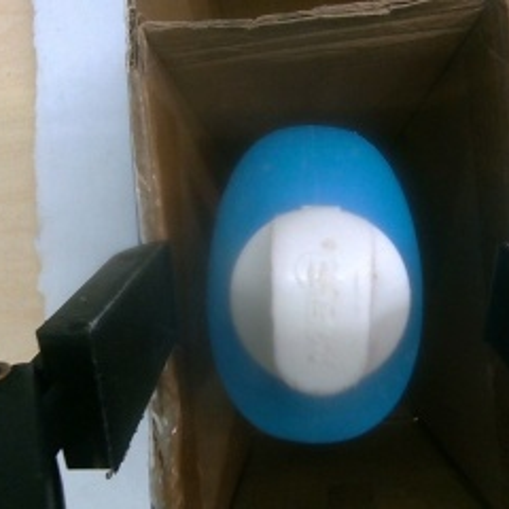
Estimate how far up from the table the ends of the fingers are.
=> Around 163 millimetres.
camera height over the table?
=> Around 276 millimetres.
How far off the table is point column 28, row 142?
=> Around 0 millimetres.
